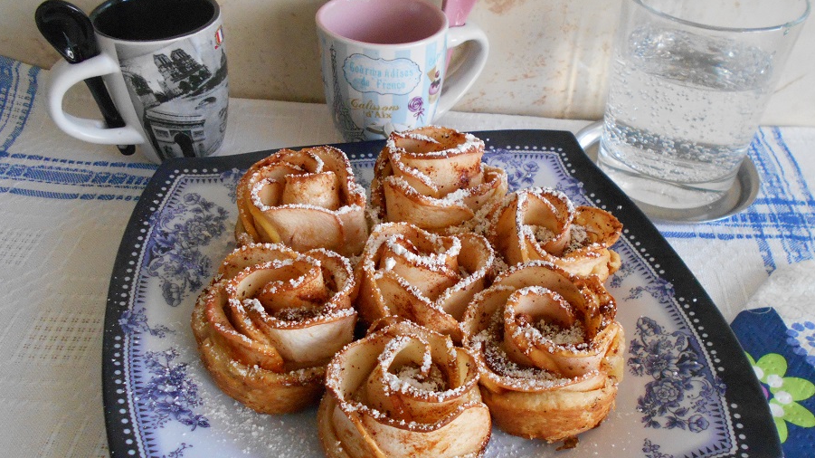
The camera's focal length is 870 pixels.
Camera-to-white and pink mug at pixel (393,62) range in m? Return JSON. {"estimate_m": 0.419}
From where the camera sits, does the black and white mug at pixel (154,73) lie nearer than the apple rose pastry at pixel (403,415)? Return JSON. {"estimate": false}
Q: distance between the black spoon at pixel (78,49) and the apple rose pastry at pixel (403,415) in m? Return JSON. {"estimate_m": 0.235}
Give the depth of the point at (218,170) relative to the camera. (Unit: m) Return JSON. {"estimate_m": 0.414}
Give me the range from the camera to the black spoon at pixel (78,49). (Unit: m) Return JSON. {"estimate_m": 0.401}
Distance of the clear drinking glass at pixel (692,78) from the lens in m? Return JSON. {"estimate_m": 0.415}
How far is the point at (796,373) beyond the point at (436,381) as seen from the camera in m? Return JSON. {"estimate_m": 0.052}
